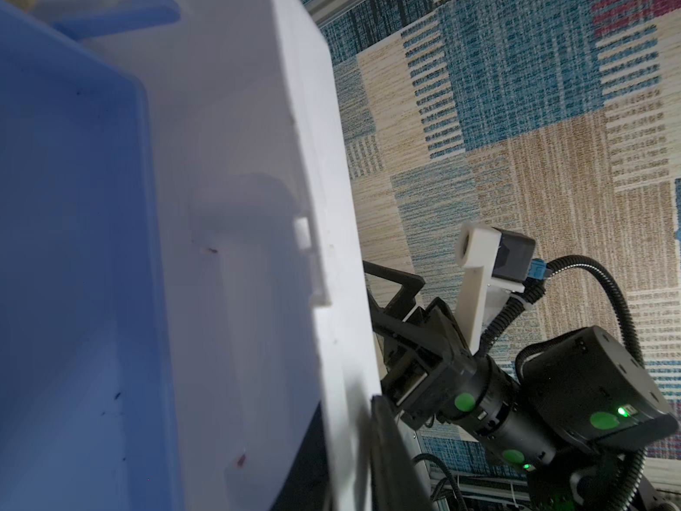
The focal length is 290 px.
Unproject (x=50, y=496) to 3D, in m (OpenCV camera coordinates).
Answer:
(-0.102, 0.080, 0.110)

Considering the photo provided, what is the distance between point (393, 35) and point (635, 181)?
436 mm

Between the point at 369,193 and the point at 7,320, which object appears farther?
the point at 369,193

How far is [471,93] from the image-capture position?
18.44 inches

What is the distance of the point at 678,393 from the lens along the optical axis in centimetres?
48.0

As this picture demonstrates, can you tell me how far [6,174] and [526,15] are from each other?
0.579 metres

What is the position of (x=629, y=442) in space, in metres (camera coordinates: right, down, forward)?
(0.197, 0.119, 0.194)

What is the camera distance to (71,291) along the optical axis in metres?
0.112

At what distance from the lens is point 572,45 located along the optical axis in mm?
396

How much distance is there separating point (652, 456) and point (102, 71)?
2.931 feet

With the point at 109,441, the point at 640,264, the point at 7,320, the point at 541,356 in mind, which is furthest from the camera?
the point at 640,264

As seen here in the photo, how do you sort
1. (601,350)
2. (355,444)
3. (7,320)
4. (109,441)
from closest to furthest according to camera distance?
1. (355,444)
2. (7,320)
3. (109,441)
4. (601,350)

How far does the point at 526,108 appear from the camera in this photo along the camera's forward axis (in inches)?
17.43

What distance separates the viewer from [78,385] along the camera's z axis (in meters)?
0.114

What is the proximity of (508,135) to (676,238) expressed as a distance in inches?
11.11

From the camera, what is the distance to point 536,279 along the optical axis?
8.31 inches

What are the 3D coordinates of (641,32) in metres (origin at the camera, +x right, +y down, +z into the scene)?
(0.402, -0.277, 0.364)

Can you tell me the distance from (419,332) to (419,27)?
0.497 metres

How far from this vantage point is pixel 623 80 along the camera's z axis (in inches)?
15.15

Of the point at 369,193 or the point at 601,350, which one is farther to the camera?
the point at 369,193

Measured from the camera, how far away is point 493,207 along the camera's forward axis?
0.509 meters

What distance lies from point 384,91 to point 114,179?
50.5cm

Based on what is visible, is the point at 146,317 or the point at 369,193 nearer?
the point at 146,317
